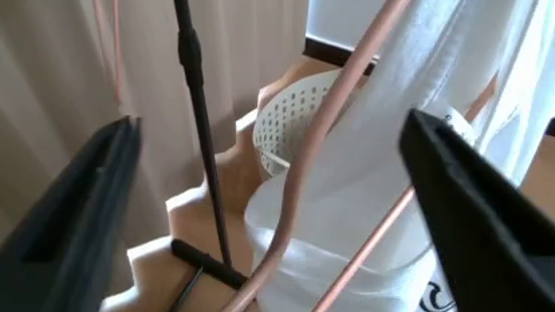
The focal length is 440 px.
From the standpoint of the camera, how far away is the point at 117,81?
2.638ft

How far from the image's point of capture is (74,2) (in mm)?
645

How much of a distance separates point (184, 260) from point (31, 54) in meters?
0.797

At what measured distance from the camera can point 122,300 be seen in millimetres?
1183

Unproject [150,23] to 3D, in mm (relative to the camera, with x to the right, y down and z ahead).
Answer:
(-244, -255, 814)

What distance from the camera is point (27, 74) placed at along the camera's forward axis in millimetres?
630

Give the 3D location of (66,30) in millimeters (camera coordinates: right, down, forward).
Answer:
(-334, -199, 655)

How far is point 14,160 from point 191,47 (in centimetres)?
35.2

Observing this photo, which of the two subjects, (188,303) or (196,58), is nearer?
(196,58)

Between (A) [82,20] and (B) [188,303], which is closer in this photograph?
(A) [82,20]

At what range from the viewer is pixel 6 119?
629 millimetres

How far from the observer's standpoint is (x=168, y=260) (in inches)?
49.71

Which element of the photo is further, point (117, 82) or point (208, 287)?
point (208, 287)

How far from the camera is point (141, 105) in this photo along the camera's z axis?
0.906 m

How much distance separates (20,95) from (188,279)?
752 mm

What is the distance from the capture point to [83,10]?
0.666m

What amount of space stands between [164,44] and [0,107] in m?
0.353

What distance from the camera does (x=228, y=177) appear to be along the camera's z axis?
142.4 cm

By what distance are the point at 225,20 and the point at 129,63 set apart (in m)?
0.290

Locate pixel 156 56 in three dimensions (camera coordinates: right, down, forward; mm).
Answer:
(-249, -203, 870)

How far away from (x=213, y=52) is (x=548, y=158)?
3.748 feet
